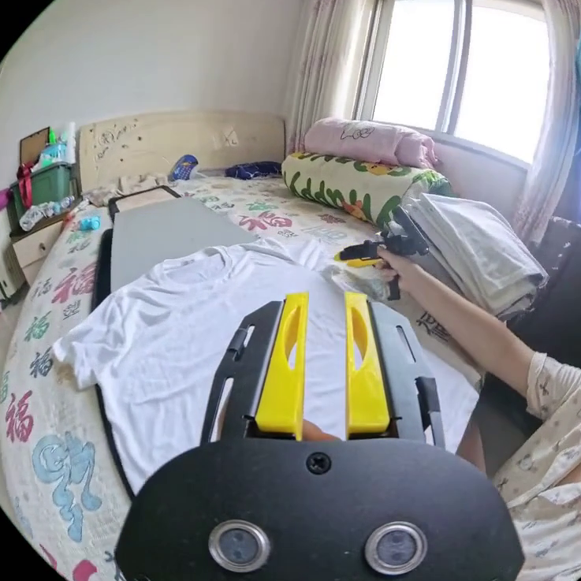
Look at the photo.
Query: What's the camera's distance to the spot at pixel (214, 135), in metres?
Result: about 2.55 metres
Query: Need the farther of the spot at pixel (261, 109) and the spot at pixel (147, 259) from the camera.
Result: the spot at pixel (261, 109)
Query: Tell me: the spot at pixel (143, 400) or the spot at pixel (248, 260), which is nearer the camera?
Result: the spot at pixel (143, 400)
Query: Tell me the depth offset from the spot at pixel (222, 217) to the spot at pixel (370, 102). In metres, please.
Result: about 0.77 metres
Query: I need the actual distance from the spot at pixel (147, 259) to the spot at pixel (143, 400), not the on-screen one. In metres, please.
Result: about 0.67 metres
